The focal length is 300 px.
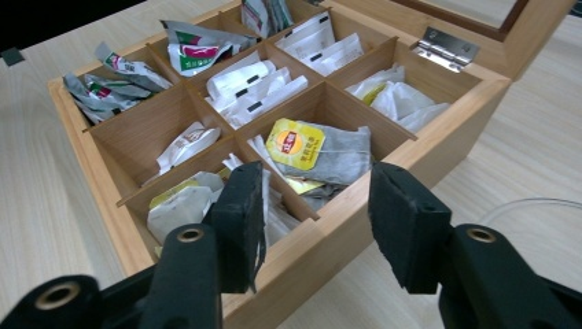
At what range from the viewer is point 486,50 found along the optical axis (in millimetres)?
186

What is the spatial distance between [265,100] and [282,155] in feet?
0.12

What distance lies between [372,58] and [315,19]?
0.07 metres

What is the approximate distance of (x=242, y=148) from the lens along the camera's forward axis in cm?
16.9

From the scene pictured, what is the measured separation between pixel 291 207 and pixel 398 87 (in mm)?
103

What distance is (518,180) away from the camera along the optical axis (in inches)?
8.68

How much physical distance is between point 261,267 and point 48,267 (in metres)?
0.19

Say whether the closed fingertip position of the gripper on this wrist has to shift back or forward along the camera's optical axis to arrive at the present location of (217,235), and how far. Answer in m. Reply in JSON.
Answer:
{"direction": "back", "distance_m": 0.042}

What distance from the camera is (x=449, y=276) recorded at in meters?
0.07

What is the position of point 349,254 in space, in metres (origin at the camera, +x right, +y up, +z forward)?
(0.035, -0.054, 0.179)

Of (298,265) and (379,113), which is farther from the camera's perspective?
(379,113)

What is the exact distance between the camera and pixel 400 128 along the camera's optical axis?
0.16 m

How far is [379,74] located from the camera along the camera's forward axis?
216mm

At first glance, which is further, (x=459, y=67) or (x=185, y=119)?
(x=185, y=119)

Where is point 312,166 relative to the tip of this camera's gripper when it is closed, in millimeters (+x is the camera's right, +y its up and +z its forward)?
(4, 5, 61)

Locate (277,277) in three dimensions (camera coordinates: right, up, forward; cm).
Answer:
(-0.5, -4.7, 12.3)

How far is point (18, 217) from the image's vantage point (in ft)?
0.80

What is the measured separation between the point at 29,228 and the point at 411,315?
0.29 metres

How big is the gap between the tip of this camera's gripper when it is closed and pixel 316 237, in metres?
0.03

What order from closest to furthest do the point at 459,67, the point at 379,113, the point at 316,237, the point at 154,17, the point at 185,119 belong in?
the point at 316,237, the point at 379,113, the point at 459,67, the point at 185,119, the point at 154,17

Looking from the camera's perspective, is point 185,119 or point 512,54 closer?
point 512,54

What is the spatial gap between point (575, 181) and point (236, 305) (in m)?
0.25

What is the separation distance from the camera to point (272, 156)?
177 mm

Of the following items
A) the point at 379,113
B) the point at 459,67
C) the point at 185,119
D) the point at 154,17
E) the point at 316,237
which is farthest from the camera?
the point at 154,17

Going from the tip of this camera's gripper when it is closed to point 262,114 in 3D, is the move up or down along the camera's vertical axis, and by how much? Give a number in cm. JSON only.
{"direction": "up", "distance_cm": 3.6}

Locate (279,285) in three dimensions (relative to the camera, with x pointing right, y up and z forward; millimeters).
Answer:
(-5, -53, 130)

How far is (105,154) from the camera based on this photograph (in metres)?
0.19
